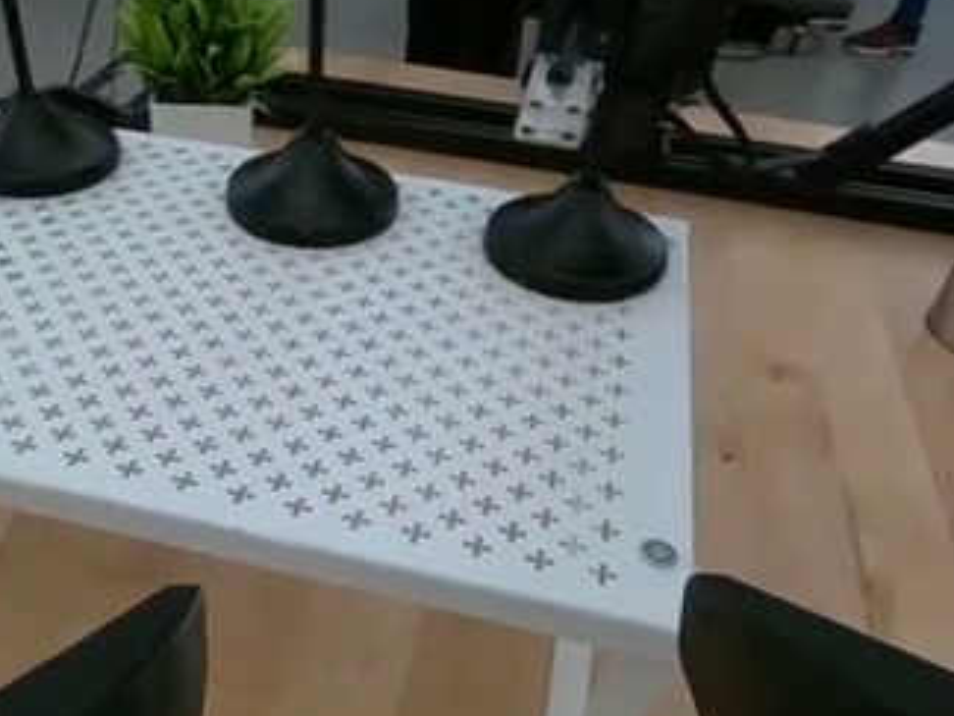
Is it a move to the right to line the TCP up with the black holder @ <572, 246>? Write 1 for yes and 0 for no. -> 1
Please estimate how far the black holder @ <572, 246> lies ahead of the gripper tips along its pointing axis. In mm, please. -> Close to 249 millimeters.
